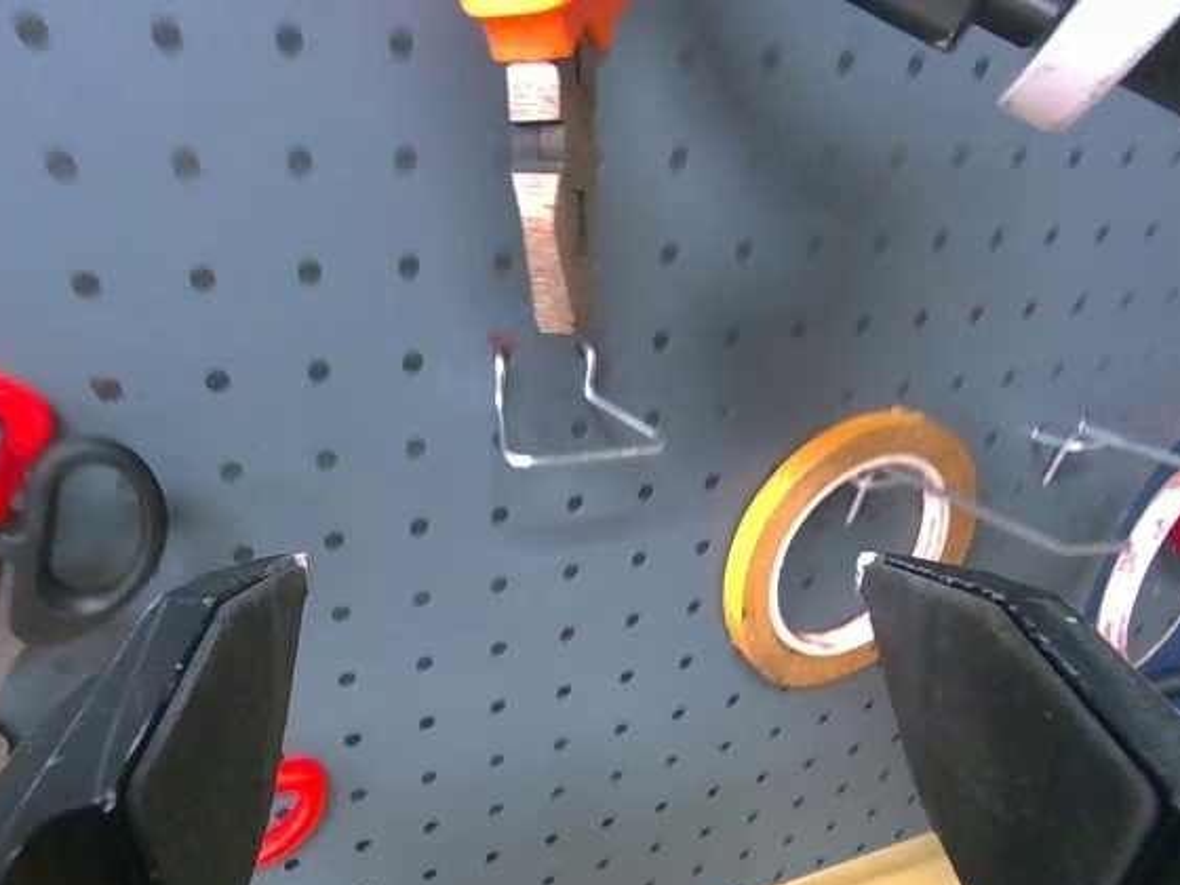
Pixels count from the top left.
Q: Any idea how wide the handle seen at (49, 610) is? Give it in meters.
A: 0.031m.
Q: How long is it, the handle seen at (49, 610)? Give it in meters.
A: 0.053m.
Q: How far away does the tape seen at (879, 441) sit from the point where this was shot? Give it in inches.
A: 10.7in.
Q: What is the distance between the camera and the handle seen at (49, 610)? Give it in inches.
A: 7.5in.
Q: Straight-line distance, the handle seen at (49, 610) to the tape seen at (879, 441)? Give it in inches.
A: 9.7in.
